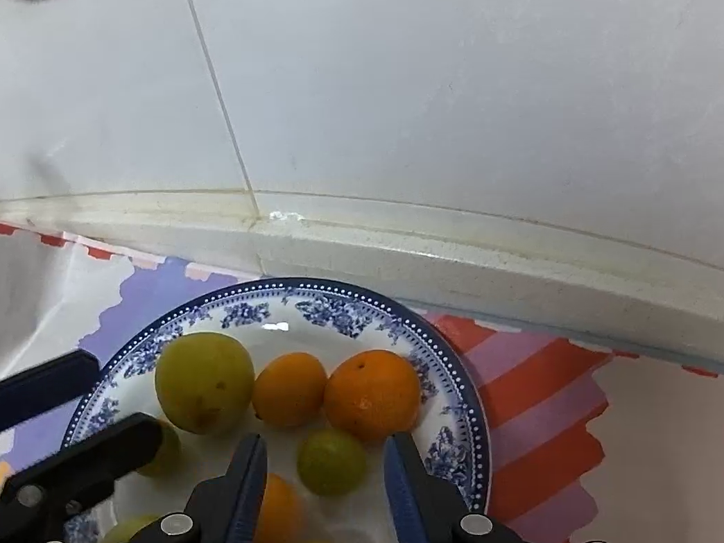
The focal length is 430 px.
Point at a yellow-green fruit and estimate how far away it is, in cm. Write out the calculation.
Position in the image: (205, 381)
Edge pixels: (204, 331), (204, 435)
Size in pixels = 435 − 331 = 104 px
Actual size ≈ 4.7 cm
Distance = focal length × actual size / size in pixels = 430 × 4.7 / 104 = 19.4 cm
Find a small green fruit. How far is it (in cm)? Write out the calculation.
Position in the image: (331, 462)
Edge pixels: (296, 462), (367, 462)
Size in pixels = 367 − 296 = 71 px
Actual size ≈ 2.8 cm
Distance = focal length × actual size / size in pixels = 430 × 2.8 / 71 = 17.0 cm
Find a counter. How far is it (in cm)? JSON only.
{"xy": [664, 462], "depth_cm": 14.6}
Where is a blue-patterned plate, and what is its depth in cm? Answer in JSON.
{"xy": [457, 399], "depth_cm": 18.2}
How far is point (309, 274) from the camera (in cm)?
25.3
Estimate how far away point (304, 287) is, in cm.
24.8
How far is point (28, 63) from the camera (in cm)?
21.6
